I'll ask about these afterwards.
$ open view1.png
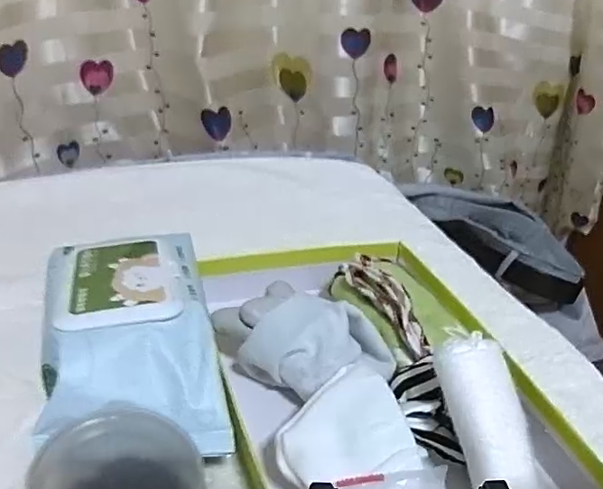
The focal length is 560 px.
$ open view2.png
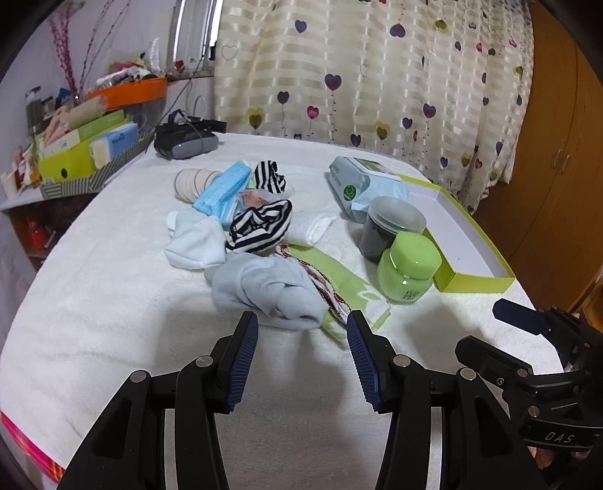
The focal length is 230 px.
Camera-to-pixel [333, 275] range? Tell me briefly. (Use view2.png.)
Close to 19.2 centimetres.

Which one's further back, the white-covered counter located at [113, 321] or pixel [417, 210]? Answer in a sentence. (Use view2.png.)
Pixel [417, 210] is the farther one.

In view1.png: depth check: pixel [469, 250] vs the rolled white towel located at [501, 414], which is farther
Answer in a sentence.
That would be pixel [469, 250].

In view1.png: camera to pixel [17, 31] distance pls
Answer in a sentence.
I'd estimate 59.5 centimetres.

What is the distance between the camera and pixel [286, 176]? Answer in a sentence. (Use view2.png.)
I'd estimate 39.9 centimetres.

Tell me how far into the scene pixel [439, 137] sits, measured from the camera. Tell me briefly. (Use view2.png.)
Roughly 76.5 centimetres.

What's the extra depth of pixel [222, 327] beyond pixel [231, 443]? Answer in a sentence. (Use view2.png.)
It's 6.5 centimetres deeper.

